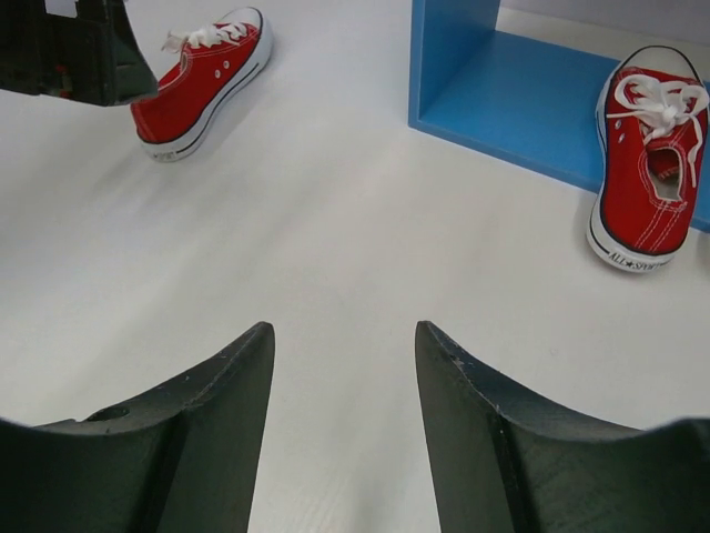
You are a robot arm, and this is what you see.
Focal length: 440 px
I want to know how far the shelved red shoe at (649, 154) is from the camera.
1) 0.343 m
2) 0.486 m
1
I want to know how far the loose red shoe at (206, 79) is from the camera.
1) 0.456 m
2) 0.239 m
1
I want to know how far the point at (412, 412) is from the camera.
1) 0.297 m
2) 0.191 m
1
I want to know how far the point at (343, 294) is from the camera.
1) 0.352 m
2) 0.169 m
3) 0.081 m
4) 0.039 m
1
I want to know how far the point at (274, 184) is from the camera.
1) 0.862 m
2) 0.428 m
2
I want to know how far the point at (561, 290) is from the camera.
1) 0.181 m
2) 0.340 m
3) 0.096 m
2
